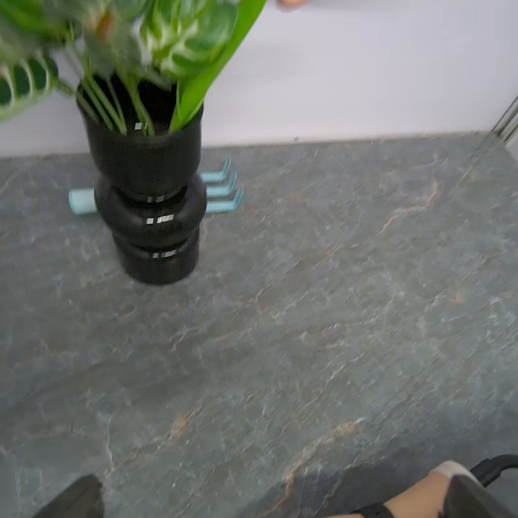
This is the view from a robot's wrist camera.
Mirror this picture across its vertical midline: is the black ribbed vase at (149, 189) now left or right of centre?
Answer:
Right
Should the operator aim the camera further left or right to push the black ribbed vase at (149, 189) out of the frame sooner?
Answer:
Right
